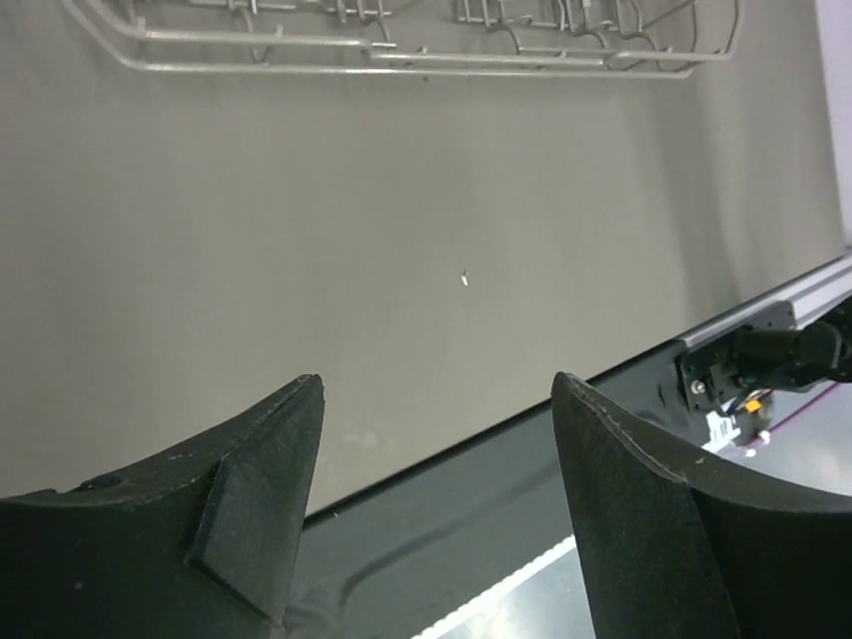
> Does the rack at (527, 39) lie closer than 70 centimetres to the tips of the claw? (yes/no)
Yes.
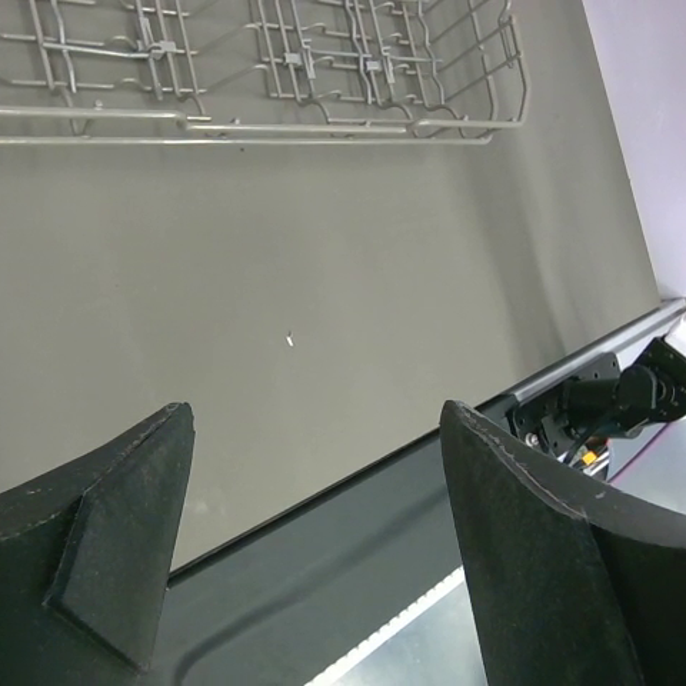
> Does the rack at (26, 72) lie closer than 70 centimetres to the tips of the claw? (yes/no)
Yes.
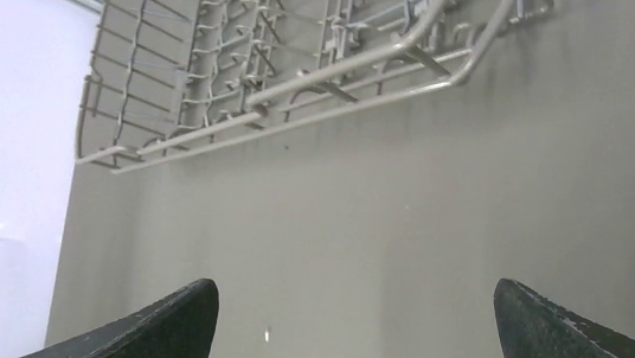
> Does the rack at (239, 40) lie closer than 17 centimetres to the tips of the claw? (yes/no)
No.
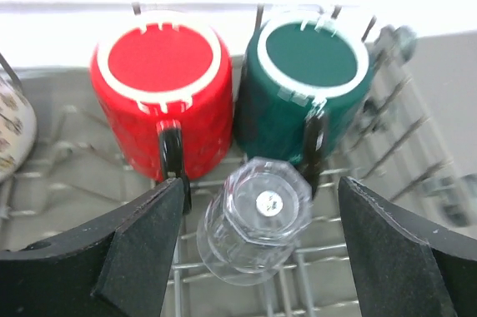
> Does the white mug at (12, 120) lie closer than 9 centimetres to the tips of the claw? (yes/no)
No.
